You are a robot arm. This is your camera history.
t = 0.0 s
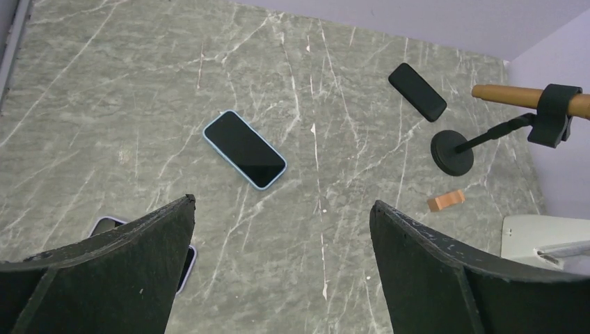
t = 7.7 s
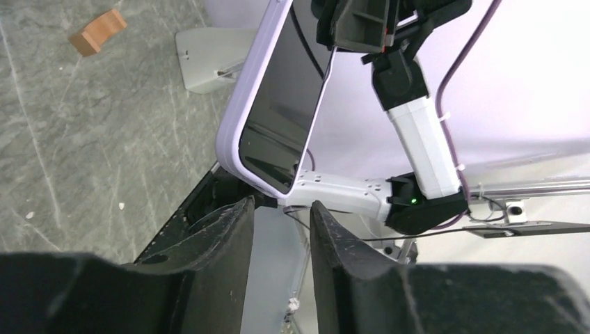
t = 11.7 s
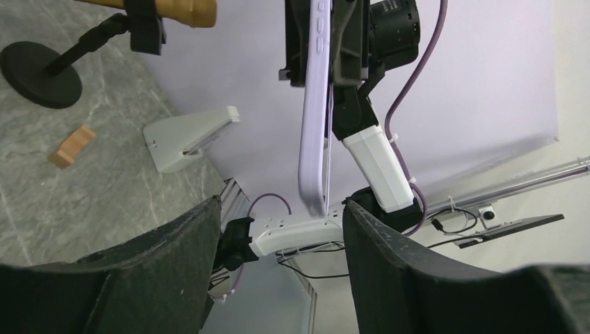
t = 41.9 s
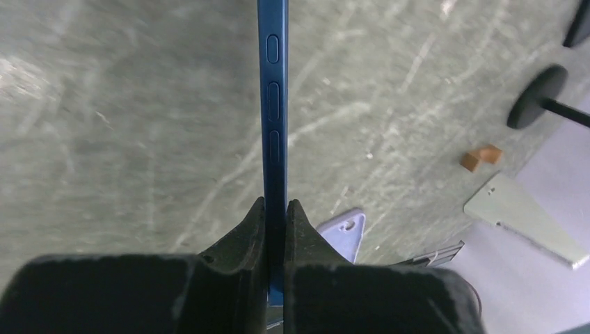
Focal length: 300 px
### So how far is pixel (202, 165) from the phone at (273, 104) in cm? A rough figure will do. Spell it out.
fifteen centimetres

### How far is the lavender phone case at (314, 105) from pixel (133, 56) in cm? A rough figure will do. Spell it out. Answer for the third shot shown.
seventy centimetres

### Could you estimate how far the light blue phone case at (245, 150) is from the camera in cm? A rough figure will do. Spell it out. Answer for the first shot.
fifty-three centimetres

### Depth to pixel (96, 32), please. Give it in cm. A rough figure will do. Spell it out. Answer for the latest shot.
fifteen centimetres

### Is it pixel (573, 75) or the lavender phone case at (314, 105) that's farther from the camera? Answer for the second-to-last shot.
pixel (573, 75)

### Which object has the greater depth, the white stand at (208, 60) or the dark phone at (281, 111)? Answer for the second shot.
the white stand

